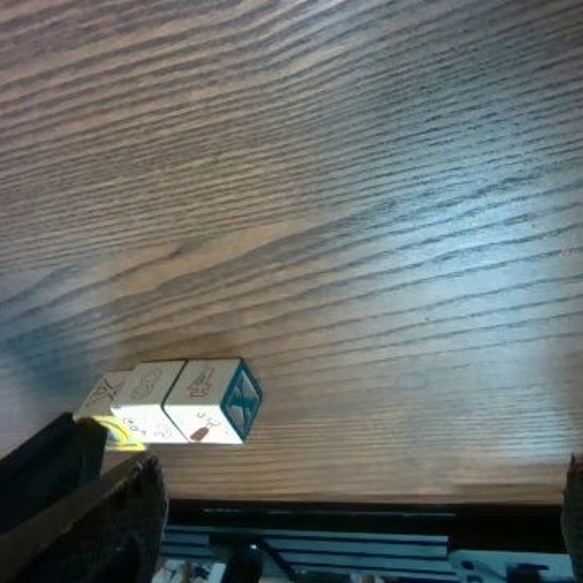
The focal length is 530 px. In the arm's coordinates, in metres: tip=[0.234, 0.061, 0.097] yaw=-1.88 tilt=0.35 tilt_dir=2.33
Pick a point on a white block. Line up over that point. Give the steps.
White block: pixel (151, 379)
Where the gripper would land: (420, 180)
Gap right in the image ≈ -0.124 m
Gap up in the image ≈ -0.119 m
Image right, in the arm's axes = (cos(yaw), sin(yaw)) = (cos(-1.88), sin(-1.88)) = (-0.304, -0.953)
Image up, in the arm's axes = (-sin(yaw), cos(yaw)) = (0.953, -0.304)
Move = gap right × image right + gap up × image up = -0.124 × (-0.304, -0.953) + (-0.119) × (0.953, -0.304) = (-0.076, 0.154) m
New position = tip + move = (0.234, 0.061) + (-0.076, 0.154) = (0.158, 0.215) m
Length of the move = √((-0.076)² + 0.154²) = 0.172 m
Already lined up (within 0.02 m)? 0.172 ≥ 0.02, so no
